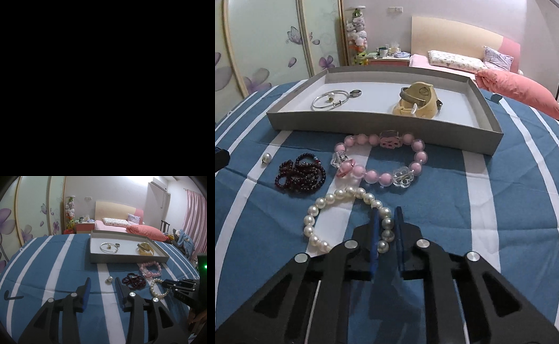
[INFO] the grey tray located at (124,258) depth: 230 millimetres
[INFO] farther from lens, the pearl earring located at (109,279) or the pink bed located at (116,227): the pink bed
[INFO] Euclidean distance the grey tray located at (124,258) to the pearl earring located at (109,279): 83 millimetres
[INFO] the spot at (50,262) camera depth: 211 millimetres
